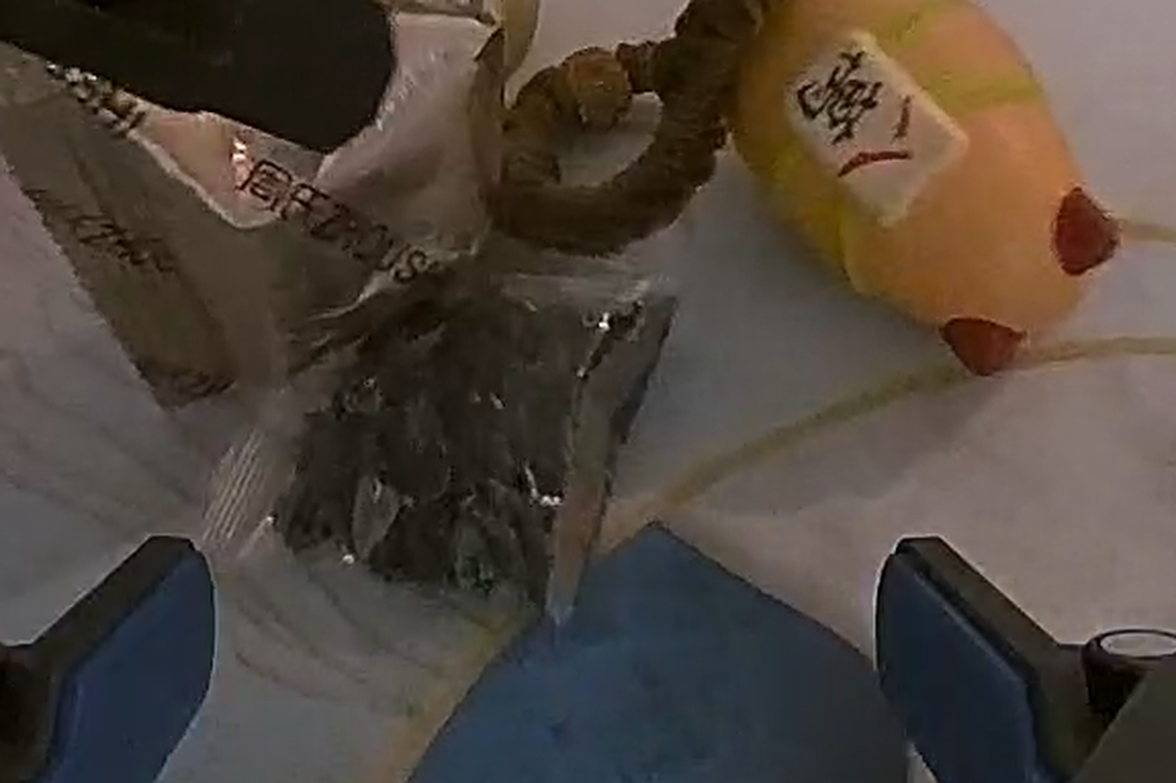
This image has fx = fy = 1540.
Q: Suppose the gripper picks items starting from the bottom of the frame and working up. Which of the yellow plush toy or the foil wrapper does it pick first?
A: the foil wrapper
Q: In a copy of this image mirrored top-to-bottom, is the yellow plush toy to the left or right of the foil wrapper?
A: right
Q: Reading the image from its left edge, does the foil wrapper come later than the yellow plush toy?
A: no
